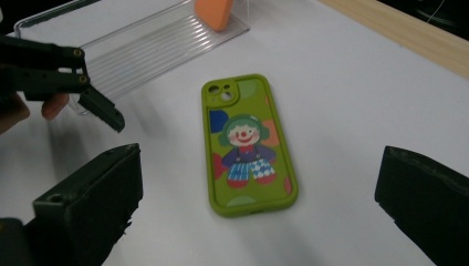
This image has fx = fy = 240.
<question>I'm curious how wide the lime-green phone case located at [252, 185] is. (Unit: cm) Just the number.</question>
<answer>7.3</answer>
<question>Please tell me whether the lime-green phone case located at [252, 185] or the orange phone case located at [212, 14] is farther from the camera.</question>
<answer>orange phone case</answer>
